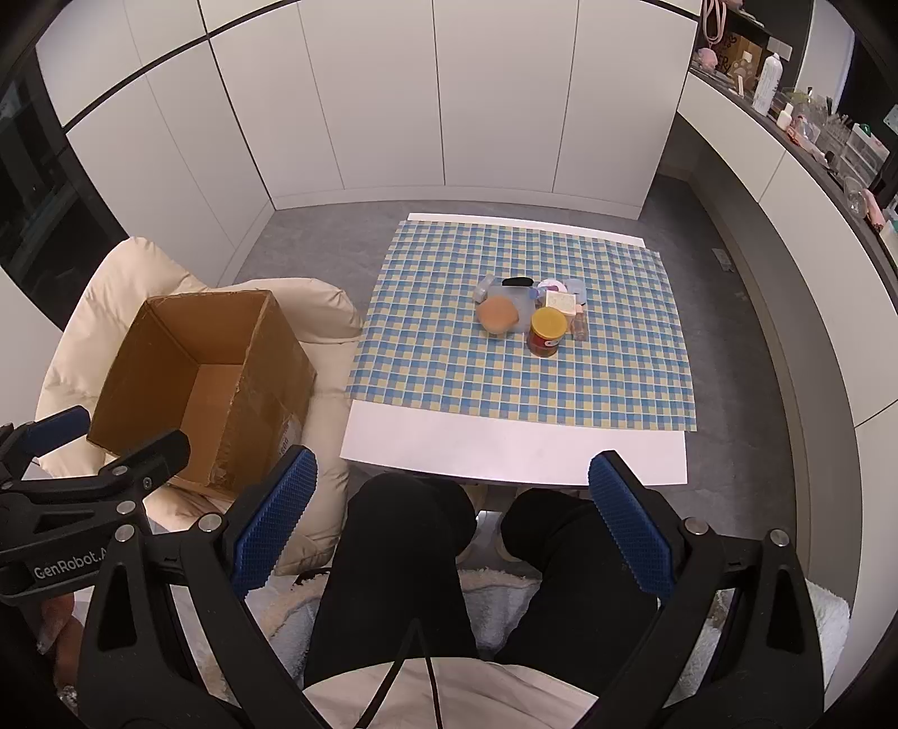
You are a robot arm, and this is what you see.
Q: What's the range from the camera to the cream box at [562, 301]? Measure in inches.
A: 21.1 in
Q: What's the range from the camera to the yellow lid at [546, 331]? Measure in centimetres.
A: 49.7 cm
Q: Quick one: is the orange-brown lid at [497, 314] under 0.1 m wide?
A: Yep
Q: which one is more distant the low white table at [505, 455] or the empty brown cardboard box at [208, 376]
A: The empty brown cardboard box
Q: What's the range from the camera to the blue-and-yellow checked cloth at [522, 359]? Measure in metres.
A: 0.545 m
